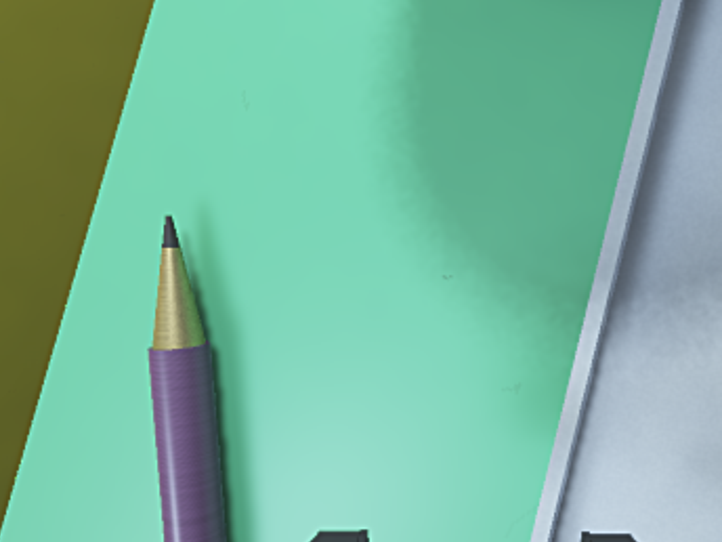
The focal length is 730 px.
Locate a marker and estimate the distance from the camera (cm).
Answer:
(187, 463), 17.1 cm

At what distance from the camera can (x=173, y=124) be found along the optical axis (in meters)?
0.181

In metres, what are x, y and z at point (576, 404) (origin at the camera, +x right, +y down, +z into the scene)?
(0.040, 0.025, 0.131)

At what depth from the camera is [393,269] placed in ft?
0.518

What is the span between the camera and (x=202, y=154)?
0.583ft

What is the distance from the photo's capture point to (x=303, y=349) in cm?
16.9

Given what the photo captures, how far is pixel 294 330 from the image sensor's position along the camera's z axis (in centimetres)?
17.0

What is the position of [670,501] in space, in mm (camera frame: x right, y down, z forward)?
(59, 44, 132)

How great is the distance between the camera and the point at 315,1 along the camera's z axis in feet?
0.530

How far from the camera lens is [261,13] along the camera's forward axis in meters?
0.168

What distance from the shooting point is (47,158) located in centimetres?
58.8
